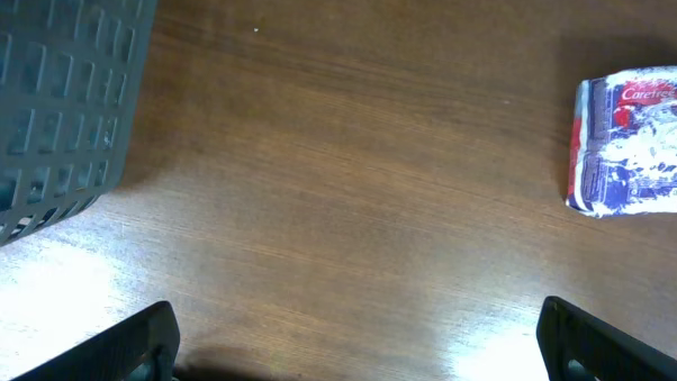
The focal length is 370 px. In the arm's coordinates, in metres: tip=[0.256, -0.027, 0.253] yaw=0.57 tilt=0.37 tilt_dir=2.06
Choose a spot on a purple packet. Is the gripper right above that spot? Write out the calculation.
Purple packet: pixel (646, 127)
Spot straight below the gripper: (352, 202)
Error right in the image ~ 0.246 m
Error up in the image ~ 0.070 m
Image right, in the arm's axes = (cos(yaw), sin(yaw)) = (cos(0.57), sin(0.57)) = (0.842, 0.540)
Image up, in the arm's axes = (-sin(yaw), cos(yaw)) = (-0.540, 0.842)
Move = error right * image right + error up * image up = 0.246 * (0.842, 0.540) + 0.070 * (-0.540, 0.842) = (0.169, 0.192) m
Target = tip + move = (0.256, -0.027) + (0.169, 0.192) = (0.425, 0.165) m
Distance to move = sqrt(0.169**2 + 0.192**2) = 0.256 m
Lined up (within 0.02 m)? 0.256 >= 0.02, so no
